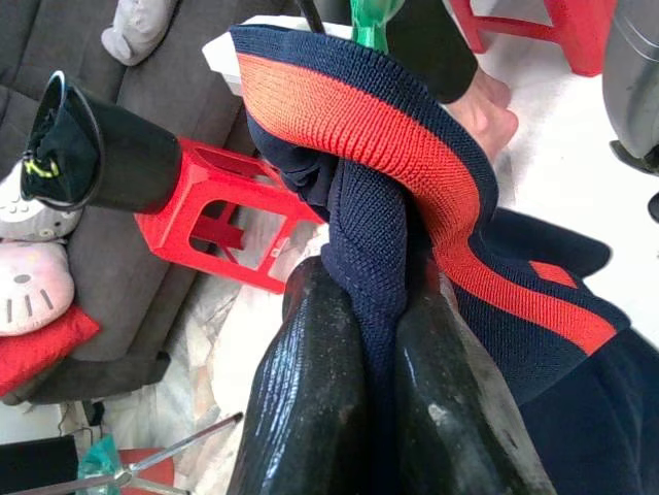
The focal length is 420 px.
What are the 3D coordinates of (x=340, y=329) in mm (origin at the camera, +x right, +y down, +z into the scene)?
(1, 12, 61)

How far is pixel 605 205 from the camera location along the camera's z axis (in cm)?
78.3

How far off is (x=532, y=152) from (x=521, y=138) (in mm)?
43

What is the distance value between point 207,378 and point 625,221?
130.9 cm

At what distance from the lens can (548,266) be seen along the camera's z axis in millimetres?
114

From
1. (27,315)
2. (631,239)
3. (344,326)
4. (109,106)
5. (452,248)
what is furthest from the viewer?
(27,315)

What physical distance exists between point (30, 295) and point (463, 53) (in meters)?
1.338

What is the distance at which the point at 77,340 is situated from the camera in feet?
4.318

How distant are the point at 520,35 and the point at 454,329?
3.351 ft

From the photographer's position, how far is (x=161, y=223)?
1052mm

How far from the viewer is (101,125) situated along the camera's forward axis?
880 millimetres

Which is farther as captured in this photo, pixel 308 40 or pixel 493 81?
pixel 493 81

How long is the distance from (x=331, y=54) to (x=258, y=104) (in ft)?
0.063

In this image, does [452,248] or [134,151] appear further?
[134,151]

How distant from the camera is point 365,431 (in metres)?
0.055

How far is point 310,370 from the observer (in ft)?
0.183

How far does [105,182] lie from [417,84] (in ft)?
3.340

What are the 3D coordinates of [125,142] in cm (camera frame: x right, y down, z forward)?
(-46.4, -22.9, 92.3)

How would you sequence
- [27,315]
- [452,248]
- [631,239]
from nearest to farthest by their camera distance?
[452,248], [631,239], [27,315]

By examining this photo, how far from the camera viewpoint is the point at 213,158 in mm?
1254

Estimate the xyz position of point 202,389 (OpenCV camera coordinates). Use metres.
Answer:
(-0.465, 0.509, 1.470)

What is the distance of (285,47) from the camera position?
0.068 metres

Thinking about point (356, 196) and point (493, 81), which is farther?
point (493, 81)
